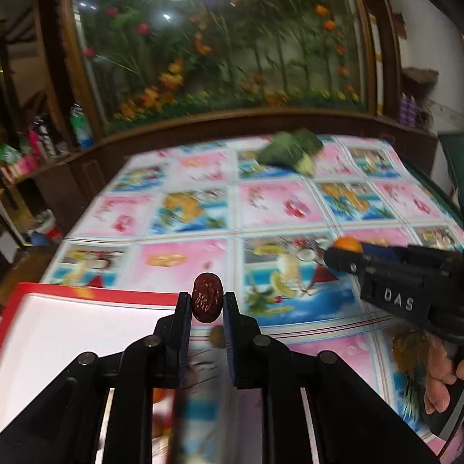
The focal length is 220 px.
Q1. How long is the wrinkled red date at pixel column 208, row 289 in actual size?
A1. 2.8 centimeters

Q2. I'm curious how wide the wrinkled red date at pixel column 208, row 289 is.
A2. 1.6 centimeters

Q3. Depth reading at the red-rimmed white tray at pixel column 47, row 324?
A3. 21.3 centimeters

